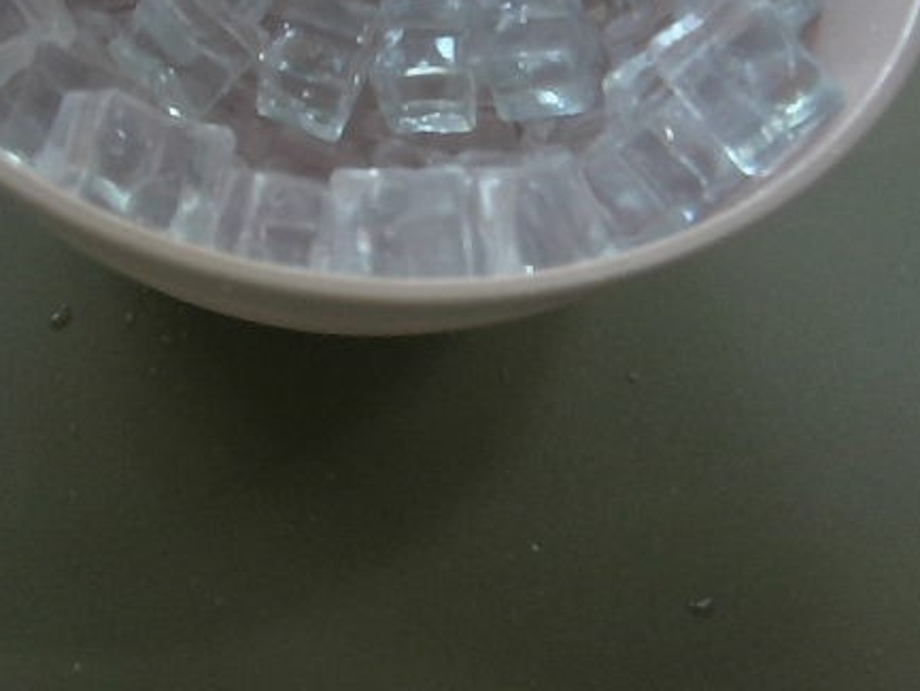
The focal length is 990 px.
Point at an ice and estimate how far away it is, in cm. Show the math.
Pixel: (315, 64)
Endpoints: (270, 44), (364, 78)
Apparent span = sqrt((364 - 270)^2 + (78 - 44)^2) = 100 px
True span ≈ 2.1 cm
Distance = focal length * true span / apparent span = 990 * 2.1 / 100 = 20.8 cm
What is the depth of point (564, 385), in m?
0.227
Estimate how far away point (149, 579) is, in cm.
20.3
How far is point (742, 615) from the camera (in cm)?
20.9
